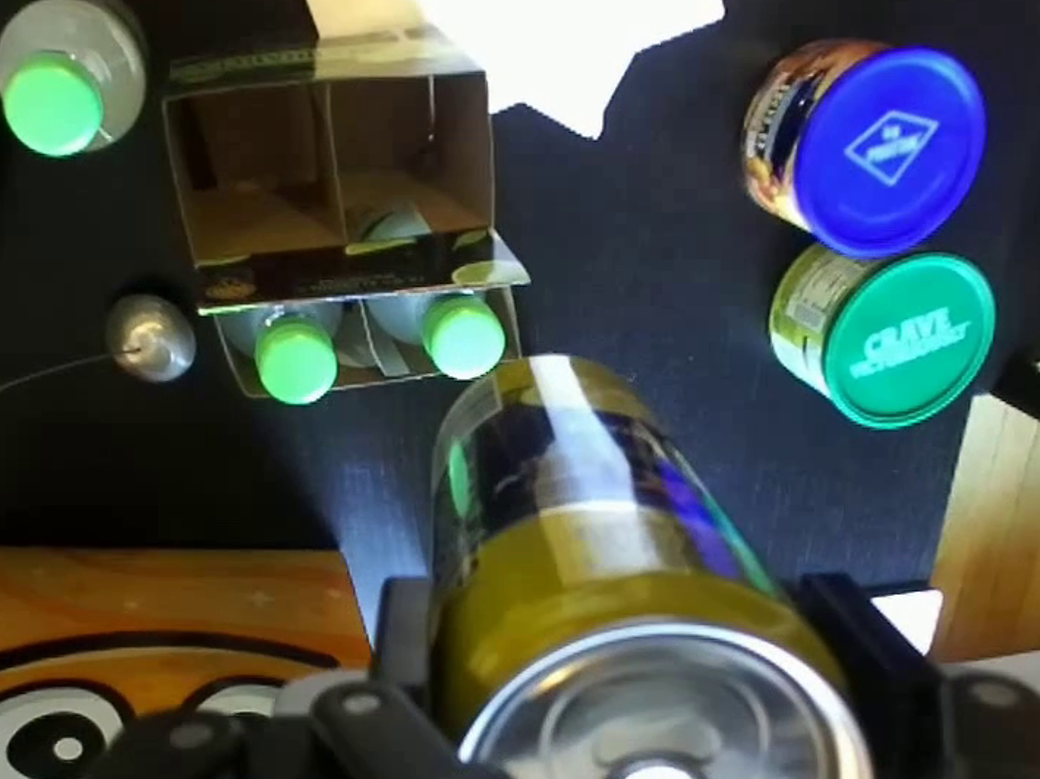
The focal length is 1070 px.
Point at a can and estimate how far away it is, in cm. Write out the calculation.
Pixel: (867, 119)
Endpoints: (742, 133), (979, 163)
Apparent size = √((979 - 742)² + (163 - 133)²) = 239 px
Real size ≈ 10.3 cm
Distance from the camera = focal length × real size / apparent size = 1070 × 10.3 / 239 = 46.1 cm
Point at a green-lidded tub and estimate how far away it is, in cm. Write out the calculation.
Pixel: (881, 324)
Endpoints: (875, 428), (885, 260)
Apparent size = √((885 - 875)² + (428 - 260)²) = 168 px
Real size ≈ 8.4 cm
Distance from the camera = focal length × real size / apparent size = 1070 × 8.4 / 168 = 53.5 cm
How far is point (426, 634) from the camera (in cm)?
14.1
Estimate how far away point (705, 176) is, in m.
0.52
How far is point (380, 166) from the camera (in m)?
0.47
